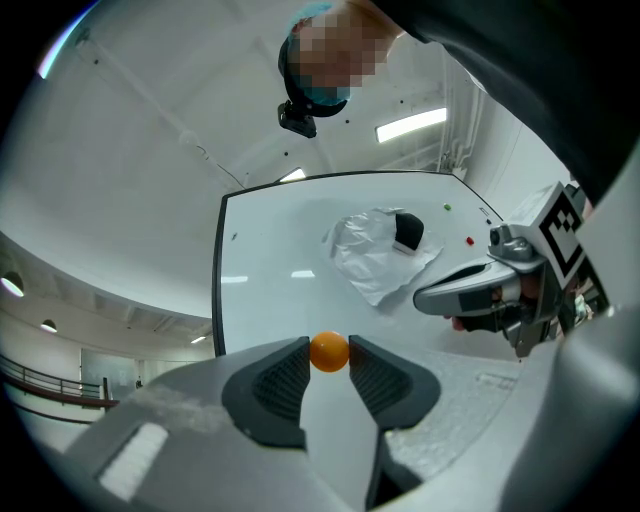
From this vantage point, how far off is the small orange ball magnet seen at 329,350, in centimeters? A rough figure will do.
About 10 cm from the camera.

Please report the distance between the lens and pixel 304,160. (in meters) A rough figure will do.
Approximately 2.30 m.

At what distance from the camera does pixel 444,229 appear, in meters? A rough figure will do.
Approximately 0.39 m.

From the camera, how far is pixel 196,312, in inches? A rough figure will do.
Maybe 93 in.

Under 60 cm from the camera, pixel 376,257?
yes

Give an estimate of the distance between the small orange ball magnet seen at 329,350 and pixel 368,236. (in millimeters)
Looks like 287 mm.

